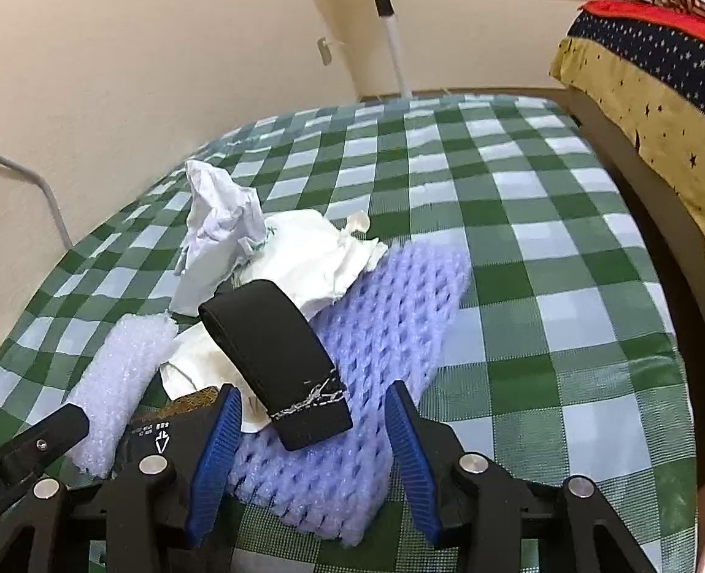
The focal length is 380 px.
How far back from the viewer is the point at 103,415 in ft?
0.462

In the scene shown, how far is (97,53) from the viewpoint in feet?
0.998

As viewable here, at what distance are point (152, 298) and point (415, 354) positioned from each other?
7.27 inches

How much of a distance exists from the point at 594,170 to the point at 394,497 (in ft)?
0.805

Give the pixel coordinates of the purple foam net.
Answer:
(374, 342)

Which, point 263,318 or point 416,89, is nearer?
point 263,318

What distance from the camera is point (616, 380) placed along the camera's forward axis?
0.118m

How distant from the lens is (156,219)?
1.048 feet

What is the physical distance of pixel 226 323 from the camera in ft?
0.374

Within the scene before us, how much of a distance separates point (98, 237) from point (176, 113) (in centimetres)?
23.8

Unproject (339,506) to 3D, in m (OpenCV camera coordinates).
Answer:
(-0.003, 0.072, 0.108)

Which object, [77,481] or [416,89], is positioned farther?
[416,89]

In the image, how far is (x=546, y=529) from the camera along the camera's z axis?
63 mm

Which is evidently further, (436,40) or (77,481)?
(436,40)

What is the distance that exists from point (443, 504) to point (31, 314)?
0.335 m

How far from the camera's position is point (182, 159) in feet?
1.552

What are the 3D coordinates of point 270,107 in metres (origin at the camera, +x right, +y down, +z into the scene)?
(-0.163, -0.376, 0.712)

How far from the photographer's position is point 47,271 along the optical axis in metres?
0.281
